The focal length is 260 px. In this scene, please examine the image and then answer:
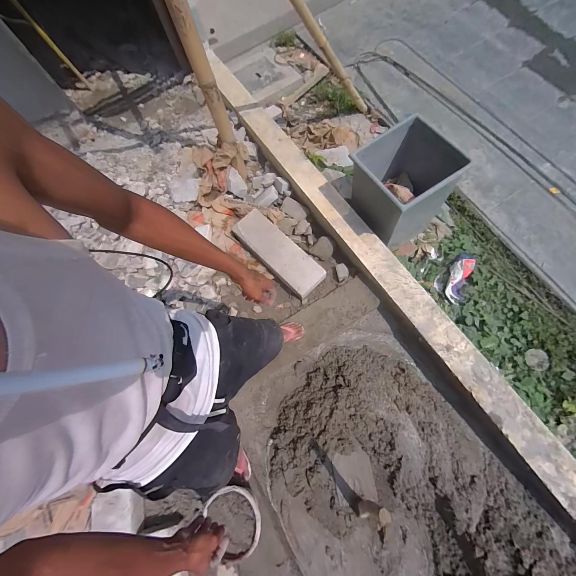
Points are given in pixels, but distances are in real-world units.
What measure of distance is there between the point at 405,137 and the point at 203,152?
1223 mm

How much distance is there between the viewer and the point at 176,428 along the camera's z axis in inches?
15.66

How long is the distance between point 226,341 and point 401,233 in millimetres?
1310

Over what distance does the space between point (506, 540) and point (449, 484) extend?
0.248 metres

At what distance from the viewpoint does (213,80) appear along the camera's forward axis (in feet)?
4.026

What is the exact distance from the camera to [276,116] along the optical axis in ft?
6.422

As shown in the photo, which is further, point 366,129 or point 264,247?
point 366,129

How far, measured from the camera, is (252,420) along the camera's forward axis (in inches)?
52.54

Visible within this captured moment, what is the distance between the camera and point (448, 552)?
42.78 inches

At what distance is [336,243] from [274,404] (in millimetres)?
939

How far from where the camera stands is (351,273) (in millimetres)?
1477

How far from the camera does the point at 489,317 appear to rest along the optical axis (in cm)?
147.7

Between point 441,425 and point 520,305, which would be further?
point 520,305

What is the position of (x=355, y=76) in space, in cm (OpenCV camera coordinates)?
(52.4, -163.2, 202.7)

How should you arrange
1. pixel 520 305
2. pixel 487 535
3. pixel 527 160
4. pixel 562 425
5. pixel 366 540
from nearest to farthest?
pixel 487 535 < pixel 366 540 < pixel 562 425 < pixel 520 305 < pixel 527 160

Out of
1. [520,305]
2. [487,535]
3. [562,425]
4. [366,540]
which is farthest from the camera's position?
[520,305]

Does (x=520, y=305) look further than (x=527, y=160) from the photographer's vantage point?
No

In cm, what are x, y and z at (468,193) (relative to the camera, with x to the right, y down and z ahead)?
(118.5, -61.6, 172.1)

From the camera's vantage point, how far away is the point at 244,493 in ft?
3.531

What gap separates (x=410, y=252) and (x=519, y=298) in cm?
63.7

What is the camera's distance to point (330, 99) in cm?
199.9

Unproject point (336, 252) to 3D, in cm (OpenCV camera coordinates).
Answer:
(27.9, -20.3, 152.0)

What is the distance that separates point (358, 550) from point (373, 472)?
0.322 m
